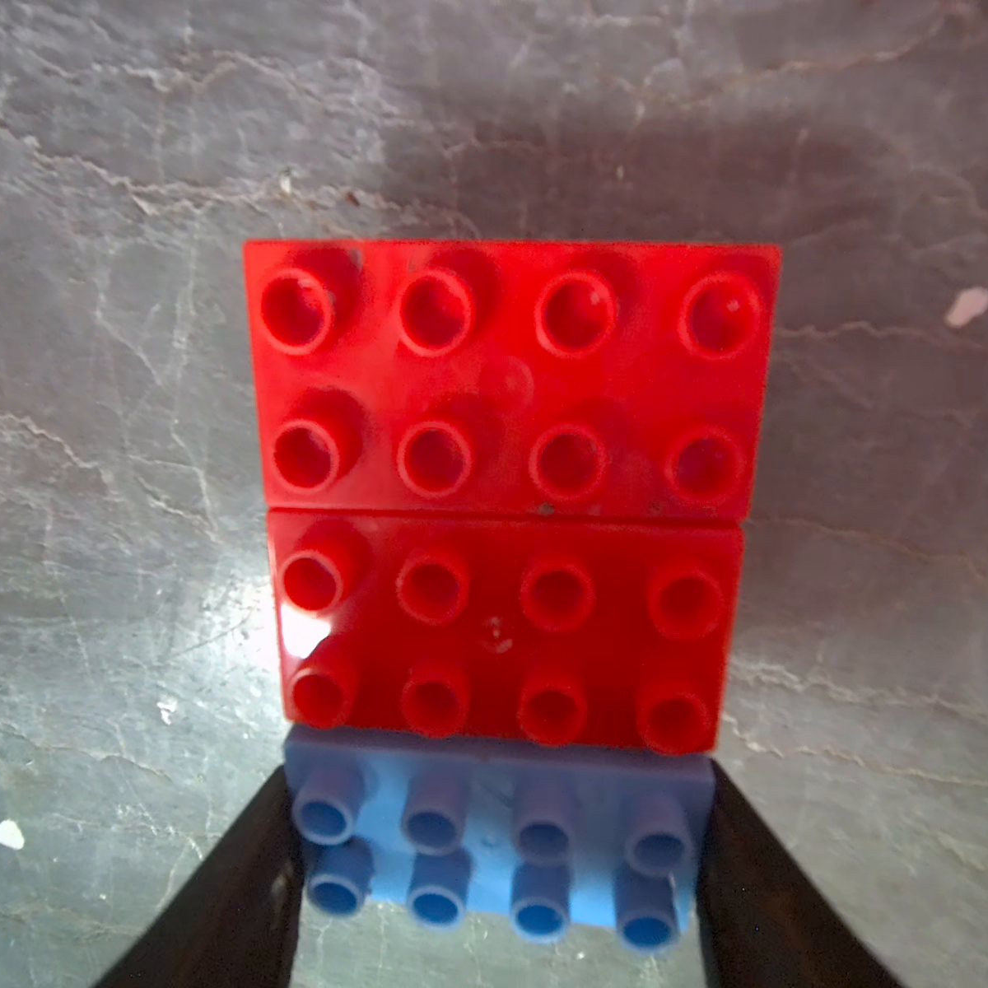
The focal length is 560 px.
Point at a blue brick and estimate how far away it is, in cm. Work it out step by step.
Location: (548, 838)
Edge pixels: (295, 824), (698, 856)
Size in the image = sqrt((698 - 295)**2 + (856 - 824)**2) = 404 px
Physical size ~ 6.0 cm
Distance from the camera = focal length * physical size / size in the image = 560 * 6.0 / 404 = 8.3 cm
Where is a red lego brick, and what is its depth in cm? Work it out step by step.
Location: (477, 379)
Edge pixels: (254, 372), (765, 384)
Size in the image = sqrt((765 - 254)**2 + (384 - 372)**2) = 511 px
Physical size ~ 6.5 cm
Distance from the camera = focal length * physical size / size in the image = 560 * 6.5 / 511 = 7.1 cm
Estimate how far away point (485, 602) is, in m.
0.08
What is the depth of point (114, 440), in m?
0.11
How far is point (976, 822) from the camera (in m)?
0.12
